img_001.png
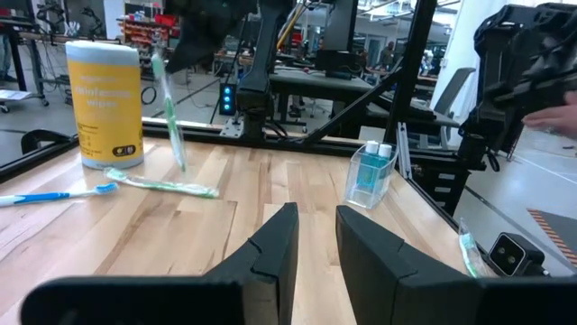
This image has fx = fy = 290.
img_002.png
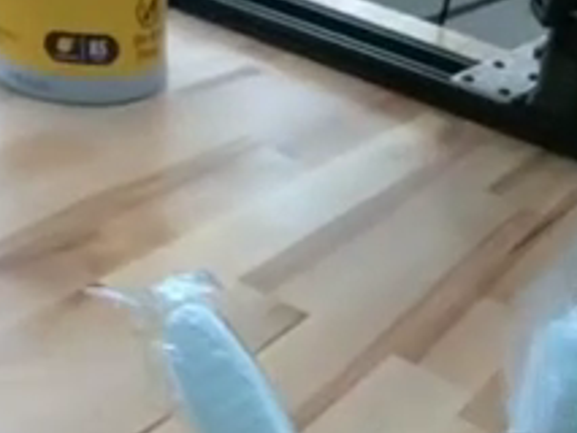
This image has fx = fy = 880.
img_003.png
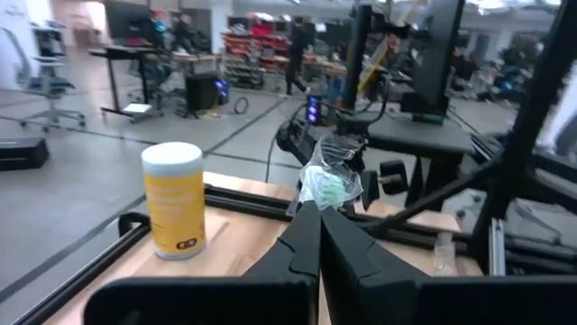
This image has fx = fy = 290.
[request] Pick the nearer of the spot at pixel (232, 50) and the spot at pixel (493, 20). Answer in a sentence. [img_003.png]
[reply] Depth-wise, of the spot at pixel (232, 50) and the spot at pixel (493, 20), the nearer is the spot at pixel (493, 20).
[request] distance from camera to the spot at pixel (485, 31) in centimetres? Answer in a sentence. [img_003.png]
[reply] The distance between the camera and the spot at pixel (485, 31) comes out to 450.8 cm.
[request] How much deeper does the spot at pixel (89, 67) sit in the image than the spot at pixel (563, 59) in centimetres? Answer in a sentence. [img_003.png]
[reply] The distance from the camera to the spot at pixel (89, 67) minus the distance to the spot at pixel (563, 59) comes out to 412.4 cm.
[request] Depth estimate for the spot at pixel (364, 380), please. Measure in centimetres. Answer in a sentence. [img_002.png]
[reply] Along the camera's viewing axis, the spot at pixel (364, 380) is 37.7 cm out.
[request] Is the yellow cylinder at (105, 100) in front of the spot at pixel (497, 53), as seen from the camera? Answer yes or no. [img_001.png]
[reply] Yes
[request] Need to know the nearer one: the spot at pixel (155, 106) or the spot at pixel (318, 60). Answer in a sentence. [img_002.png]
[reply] Comparing how far the spot at pixel (155, 106) and the spot at pixel (318, 60) are from the camera, the nearer is the spot at pixel (155, 106).
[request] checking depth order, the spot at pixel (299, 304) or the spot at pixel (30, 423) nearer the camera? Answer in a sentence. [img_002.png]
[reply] Between the spot at pixel (30, 423) and the spot at pixel (299, 304), the nearer to the camera turns out to be the spot at pixel (30, 423).
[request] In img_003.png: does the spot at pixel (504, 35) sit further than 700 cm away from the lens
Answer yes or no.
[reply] No
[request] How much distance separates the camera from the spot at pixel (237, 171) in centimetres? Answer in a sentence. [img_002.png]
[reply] Looking through the camera, the spot at pixel (237, 171) is about 53.8 cm away.
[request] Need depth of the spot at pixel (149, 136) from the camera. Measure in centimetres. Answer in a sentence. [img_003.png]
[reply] The depth of the spot at pixel (149, 136) is 364.4 cm.
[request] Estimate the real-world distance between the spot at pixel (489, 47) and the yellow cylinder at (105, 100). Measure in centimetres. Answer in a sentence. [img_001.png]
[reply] In the real scene, the spot at pixel (489, 47) and the yellow cylinder at (105, 100) are separated by 83.7 cm, point to point.
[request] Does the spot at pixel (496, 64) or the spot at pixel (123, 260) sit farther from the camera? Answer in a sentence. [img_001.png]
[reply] Of the spot at pixel (496, 64) and the spot at pixel (123, 260), the one sitting further away is the spot at pixel (496, 64).
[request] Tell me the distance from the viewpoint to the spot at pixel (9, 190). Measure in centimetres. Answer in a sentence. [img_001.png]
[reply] The camera sees the spot at pixel (9, 190) at a depth of 39.3 cm.
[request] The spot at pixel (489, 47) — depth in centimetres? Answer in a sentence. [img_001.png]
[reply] From the lens, the spot at pixel (489, 47) is about 71.1 cm away.
